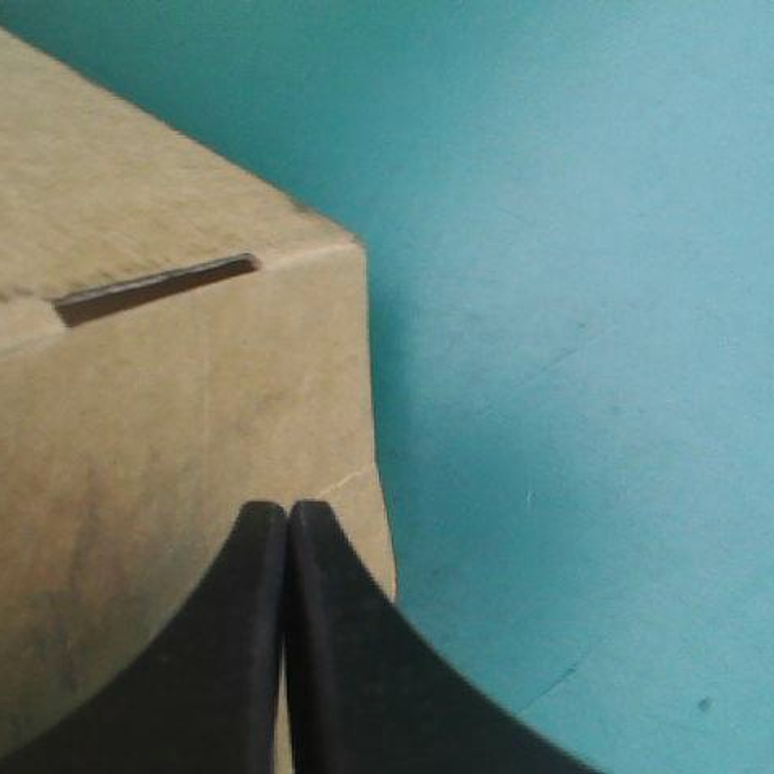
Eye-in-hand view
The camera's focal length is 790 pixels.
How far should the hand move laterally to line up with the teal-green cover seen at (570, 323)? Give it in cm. 9.0 cm right
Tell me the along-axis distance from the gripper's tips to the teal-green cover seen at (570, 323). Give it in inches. 5.4 in
